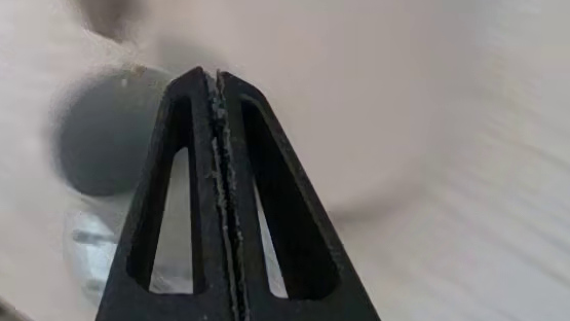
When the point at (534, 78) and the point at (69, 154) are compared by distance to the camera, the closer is the point at (69, 154).
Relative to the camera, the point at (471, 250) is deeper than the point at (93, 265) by 6.0 centimeters.
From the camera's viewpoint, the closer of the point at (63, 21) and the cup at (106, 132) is the cup at (106, 132).
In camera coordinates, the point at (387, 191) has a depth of 45.4 centimeters.
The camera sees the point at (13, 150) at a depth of 47.9 centimeters.
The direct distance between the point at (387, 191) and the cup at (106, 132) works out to 21.6 centimeters.
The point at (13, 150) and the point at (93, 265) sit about 15.6 centimeters from each other.
